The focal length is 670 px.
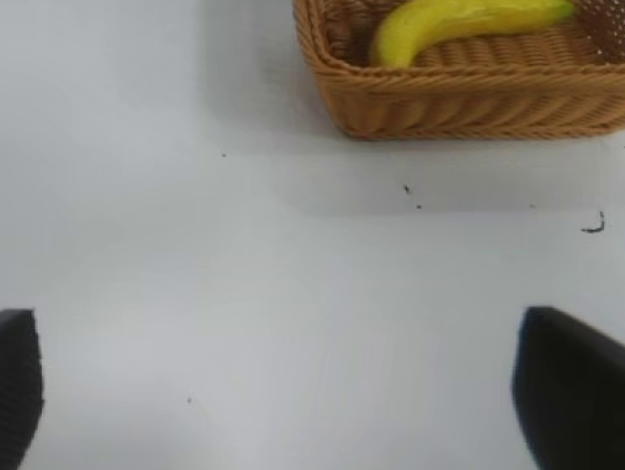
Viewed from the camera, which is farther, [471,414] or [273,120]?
[273,120]

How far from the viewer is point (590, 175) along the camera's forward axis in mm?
396

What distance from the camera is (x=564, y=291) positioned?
0.350 metres

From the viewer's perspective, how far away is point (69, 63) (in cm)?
40.9

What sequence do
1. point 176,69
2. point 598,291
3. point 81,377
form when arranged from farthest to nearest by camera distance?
point 176,69, point 598,291, point 81,377

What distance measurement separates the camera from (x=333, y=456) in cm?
29.3

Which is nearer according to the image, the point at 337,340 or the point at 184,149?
the point at 337,340

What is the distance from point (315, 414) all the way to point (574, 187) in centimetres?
20.2

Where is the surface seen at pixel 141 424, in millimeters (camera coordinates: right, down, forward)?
(-74, 82, 293)

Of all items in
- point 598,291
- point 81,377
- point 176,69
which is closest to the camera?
point 81,377

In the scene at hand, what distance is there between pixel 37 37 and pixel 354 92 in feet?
0.724

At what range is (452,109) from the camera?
0.356 meters

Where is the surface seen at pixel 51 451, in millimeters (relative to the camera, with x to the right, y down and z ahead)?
(-109, 90, 282)

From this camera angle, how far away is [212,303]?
328mm

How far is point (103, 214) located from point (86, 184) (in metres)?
0.023

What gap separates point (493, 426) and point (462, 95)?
0.159 m

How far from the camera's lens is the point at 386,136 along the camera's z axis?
1.276ft

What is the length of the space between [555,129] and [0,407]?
356mm

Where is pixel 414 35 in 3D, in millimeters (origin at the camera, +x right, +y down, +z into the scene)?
(60, -118, 399)

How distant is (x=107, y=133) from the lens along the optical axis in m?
0.381

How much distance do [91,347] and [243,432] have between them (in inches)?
3.17

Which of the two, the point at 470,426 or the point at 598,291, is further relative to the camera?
the point at 598,291

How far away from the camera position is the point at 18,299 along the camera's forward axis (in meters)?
0.320
